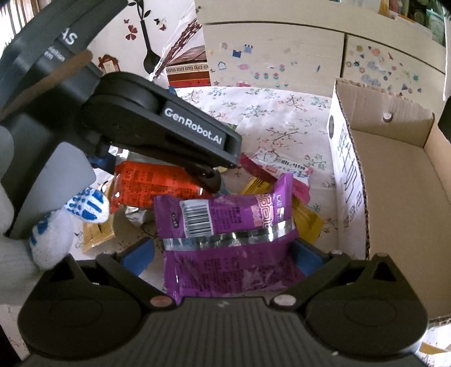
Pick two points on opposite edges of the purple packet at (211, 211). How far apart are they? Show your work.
Real size ≈ 9.9 cm
Opposite edges: (155, 221), (291, 198)
Apparent size = √((291 − 155)² + (221 − 198)²) = 138 px
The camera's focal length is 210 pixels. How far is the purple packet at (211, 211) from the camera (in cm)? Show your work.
Distance = focal length × real size ÷ apparent size = 210 × 9.9 ÷ 138 = 15.1 cm
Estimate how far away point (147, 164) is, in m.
0.16
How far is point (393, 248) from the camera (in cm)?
14.7
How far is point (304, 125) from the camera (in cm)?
28.6
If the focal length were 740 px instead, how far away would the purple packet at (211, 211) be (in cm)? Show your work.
Distance = focal length × real size ÷ apparent size = 740 × 9.9 ÷ 138 = 53.1 cm
